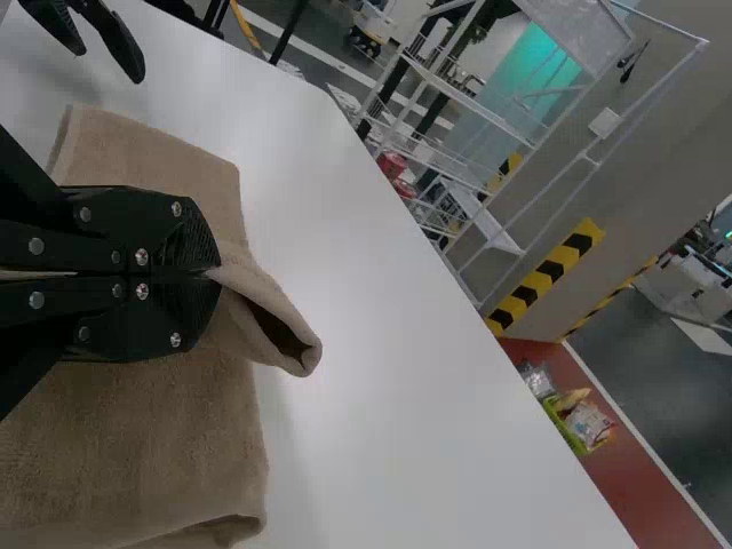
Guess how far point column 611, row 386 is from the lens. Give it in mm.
2987mm or so.
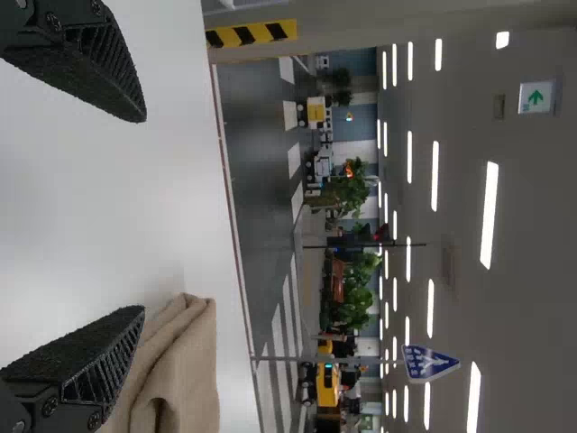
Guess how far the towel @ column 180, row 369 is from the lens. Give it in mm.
331mm or so.
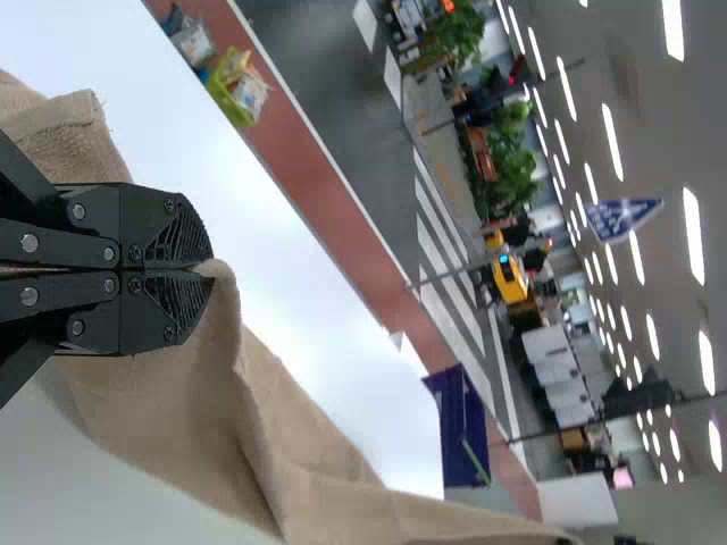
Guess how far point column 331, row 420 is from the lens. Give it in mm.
571mm or so.
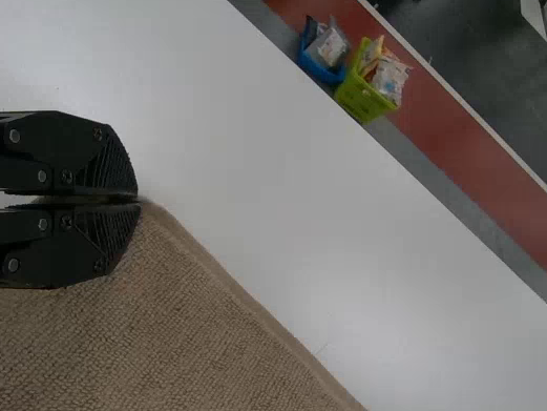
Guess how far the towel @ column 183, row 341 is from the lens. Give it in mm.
200mm or so.
